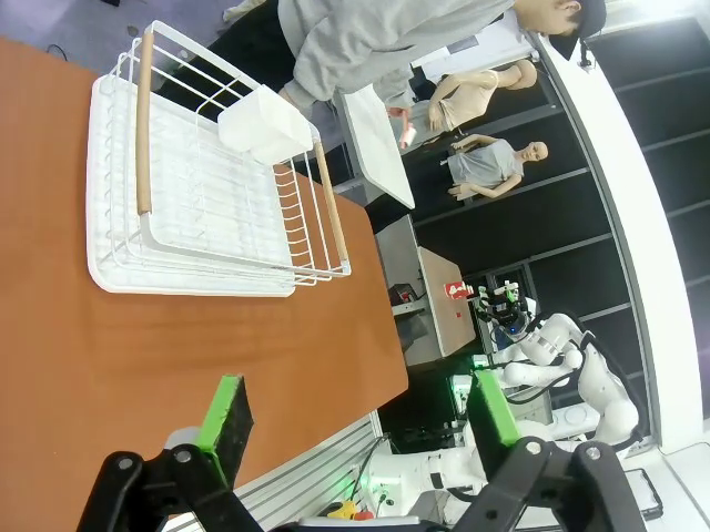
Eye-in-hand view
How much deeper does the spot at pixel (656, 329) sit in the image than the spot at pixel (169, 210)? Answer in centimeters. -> The difference in camera distance, the spot at pixel (656, 329) minus the spot at pixel (169, 210), is 306.6 cm.
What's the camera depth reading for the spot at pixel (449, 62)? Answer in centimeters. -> The distance between the lens and the spot at pixel (449, 62) is 480.1 cm.
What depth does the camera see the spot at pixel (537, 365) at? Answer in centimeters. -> The distance from the camera to the spot at pixel (537, 365) is 112.7 cm.
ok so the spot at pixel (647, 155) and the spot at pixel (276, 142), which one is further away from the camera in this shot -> Of the spot at pixel (647, 155) and the spot at pixel (276, 142), the one sitting further away is the spot at pixel (647, 155).
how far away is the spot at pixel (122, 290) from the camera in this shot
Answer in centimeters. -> The distance between the lens and the spot at pixel (122, 290) is 41.6 cm.
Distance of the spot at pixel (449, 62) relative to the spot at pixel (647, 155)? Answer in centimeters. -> The distance of the spot at pixel (647, 155) from the spot at pixel (449, 62) is about 288.4 cm.
